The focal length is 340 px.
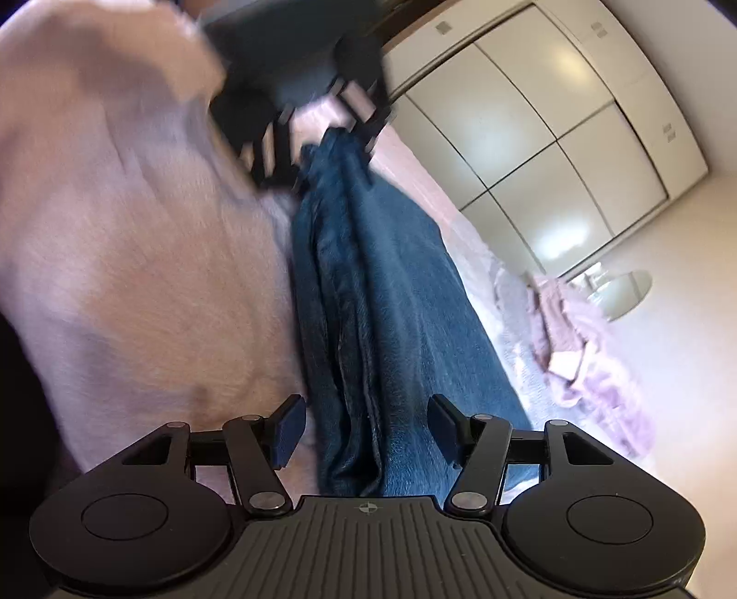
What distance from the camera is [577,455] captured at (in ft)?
0.24

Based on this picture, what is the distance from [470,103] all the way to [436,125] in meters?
0.30

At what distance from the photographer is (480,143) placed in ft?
6.61

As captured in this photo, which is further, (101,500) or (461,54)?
(461,54)

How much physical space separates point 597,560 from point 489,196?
2449 millimetres

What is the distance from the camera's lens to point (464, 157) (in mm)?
2084

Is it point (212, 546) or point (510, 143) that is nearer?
point (212, 546)

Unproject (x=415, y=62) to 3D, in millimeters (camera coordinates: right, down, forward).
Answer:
(354, -1760, 1875)

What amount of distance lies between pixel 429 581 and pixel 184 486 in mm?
51

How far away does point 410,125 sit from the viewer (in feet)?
6.83

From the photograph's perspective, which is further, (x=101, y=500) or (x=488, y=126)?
(x=488, y=126)

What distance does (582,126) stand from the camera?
176.1 centimetres

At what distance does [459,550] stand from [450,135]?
2.43 m

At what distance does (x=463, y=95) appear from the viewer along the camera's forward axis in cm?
189.9

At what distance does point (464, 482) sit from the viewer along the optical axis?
65 mm

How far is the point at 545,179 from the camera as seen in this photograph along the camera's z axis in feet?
6.56

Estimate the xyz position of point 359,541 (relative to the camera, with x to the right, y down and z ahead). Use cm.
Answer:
(-0.1, 3.7, 4.8)

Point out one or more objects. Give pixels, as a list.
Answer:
- round mirror (626, 287)
- jeans (382, 299)
